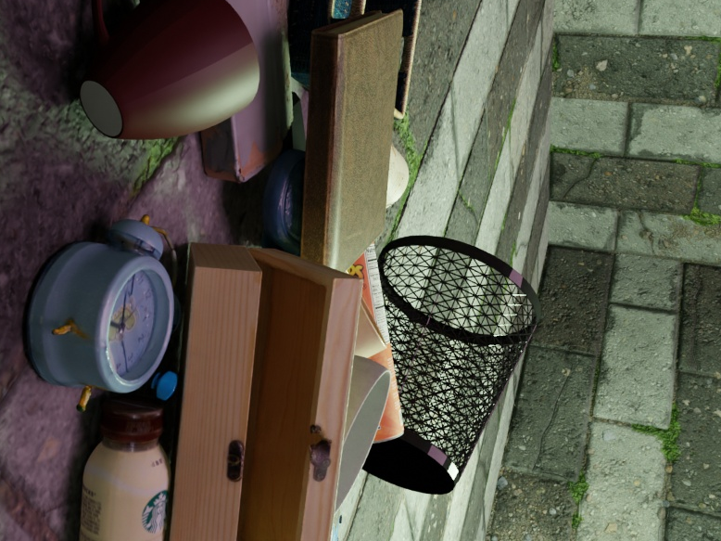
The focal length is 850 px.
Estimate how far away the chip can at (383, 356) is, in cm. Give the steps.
Edges: (361, 254), (389, 439)
Real size across the view ≈ 19.5 cm
Size in the image = √((389 - 361)² + (439 - 254)²) = 187 px
Distance = focal length × real size / size in the image = 850 × 19.5 / 187 = 88.6 cm
